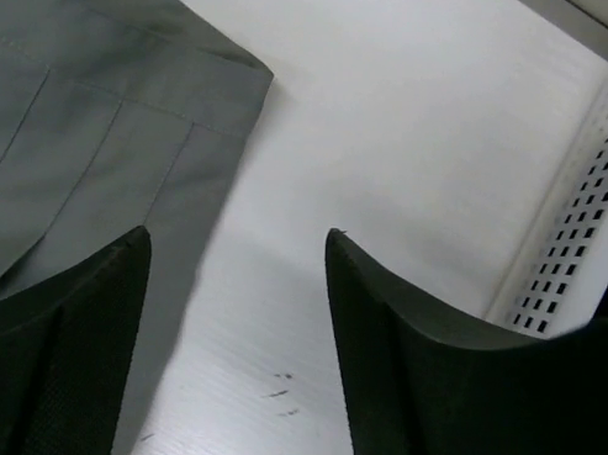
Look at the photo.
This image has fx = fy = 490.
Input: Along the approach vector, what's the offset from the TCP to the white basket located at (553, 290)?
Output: 3.0 cm
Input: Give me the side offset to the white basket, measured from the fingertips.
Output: Right 15.4 cm
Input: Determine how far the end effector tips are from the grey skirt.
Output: 18.2 cm
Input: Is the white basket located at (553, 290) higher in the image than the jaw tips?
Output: No
